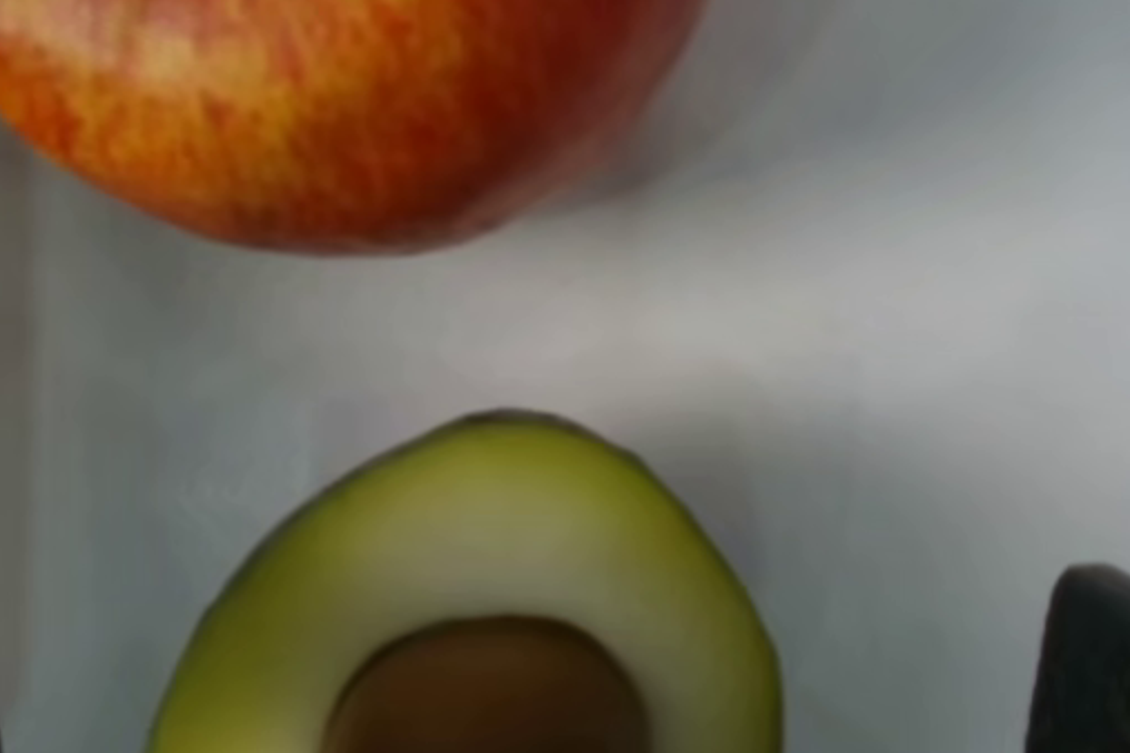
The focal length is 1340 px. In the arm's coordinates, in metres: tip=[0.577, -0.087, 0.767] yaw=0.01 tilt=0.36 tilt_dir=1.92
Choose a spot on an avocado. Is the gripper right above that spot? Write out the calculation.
Avocado: pixel (473, 624)
Spot straight below the gripper: (518, 586)
Offset right in the picture: about -0.004 m
Offset up in the picture: about -0.003 m
Picture right, in the arm's axes = (cos(yaw), sin(yaw)) = (cos(0.01), sin(0.01)) = (1.000, 0.010)
Picture up, in the arm's axes = (-sin(yaw), cos(yaw)) = (-0.010, 1.000)
Move = offset right * picture right + offset up * picture up = -0.004 * (1.000, 0.010) + (-0.003) * (-0.010, 1.000) = (-0.004, -0.003) m
New position = tip + move = (0.577, -0.087) + (-0.004, -0.003) = (0.573, -0.090) m
Distance to move = sqrt((-0.004)^2 + (-0.003)^2) = 0.005 m
Lined up (within 0.02 m)? 0.005 < 0.02, so yes
